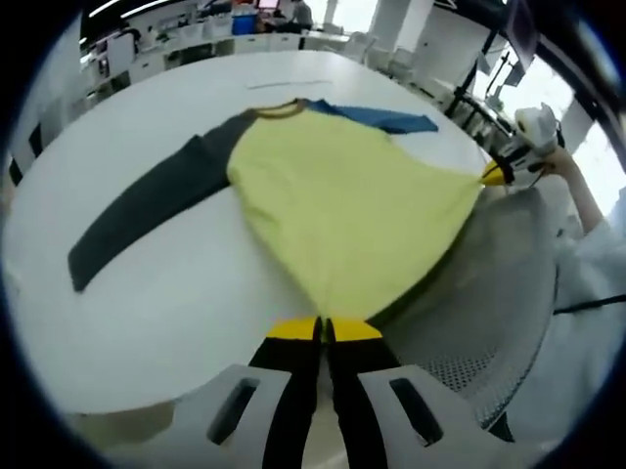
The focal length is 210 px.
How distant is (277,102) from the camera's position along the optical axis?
0.424 metres

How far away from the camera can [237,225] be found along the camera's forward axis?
9.27 inches

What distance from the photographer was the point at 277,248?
0.222 m

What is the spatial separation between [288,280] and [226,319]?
0.255 ft

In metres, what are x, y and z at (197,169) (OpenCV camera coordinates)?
(-0.189, -0.091, 0.268)

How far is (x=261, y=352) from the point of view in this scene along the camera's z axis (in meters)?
0.075

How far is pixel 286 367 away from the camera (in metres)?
0.066

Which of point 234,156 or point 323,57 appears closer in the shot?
point 234,156

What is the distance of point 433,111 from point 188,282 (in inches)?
37.23

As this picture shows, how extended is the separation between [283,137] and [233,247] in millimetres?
222

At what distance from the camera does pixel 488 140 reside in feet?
4.805

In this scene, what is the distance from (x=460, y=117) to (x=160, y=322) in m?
2.190

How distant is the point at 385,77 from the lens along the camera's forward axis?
821 mm

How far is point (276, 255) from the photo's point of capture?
0.222 m

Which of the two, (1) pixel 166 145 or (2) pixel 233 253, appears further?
(1) pixel 166 145

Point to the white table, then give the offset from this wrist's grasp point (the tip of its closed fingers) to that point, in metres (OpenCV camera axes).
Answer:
[176, 303], offset (-0.150, 0.028, 0.046)

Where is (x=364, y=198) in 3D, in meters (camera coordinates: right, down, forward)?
(0.061, -0.043, 0.288)

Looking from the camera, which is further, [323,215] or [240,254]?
[323,215]
